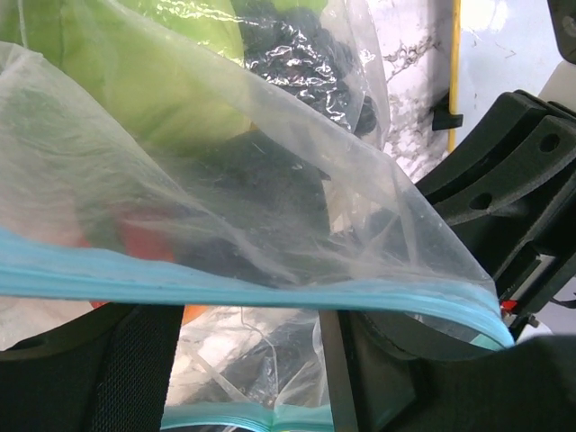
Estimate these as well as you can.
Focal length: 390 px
Distance, the point at (363,333) to the point at (436,94)?
[A] 751 mm
[B] 409 mm
[C] 121 mm
[D] 223 mm
[B]
Say the depth of the point at (355,357).
[A] 151 mm
[B] 89 mm
[B]
Please estimate how far the point at (355,357) lies from the point at (524,238).
[A] 237 mm
[B] 123 mm
[B]
Which is further into the scene, the point at (553,343) or the point at (452,180)?
[A] the point at (553,343)
[B] the point at (452,180)
[B]
Which has the lower depth value, the point at (461,49) or the point at (363,333)?
[A] the point at (363,333)
[B] the point at (461,49)
[A]
Calculate the distance from the point at (452,180) to the point at (553,343).
[A] 73 mm
[B] 162 mm
[C] 109 mm
[D] 240 mm
[B]
